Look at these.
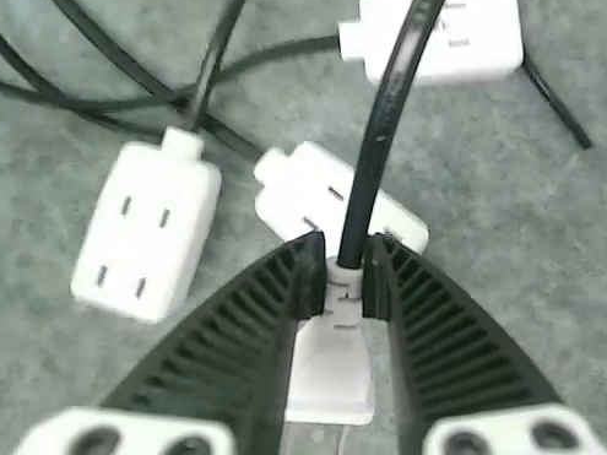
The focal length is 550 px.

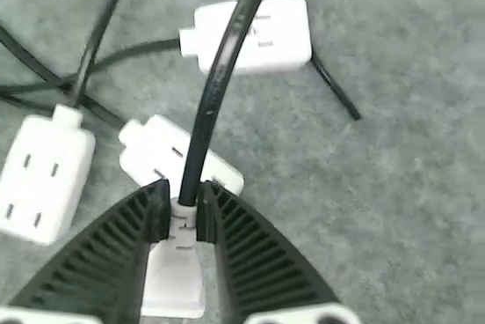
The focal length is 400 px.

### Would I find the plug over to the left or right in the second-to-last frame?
left

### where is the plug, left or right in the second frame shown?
left

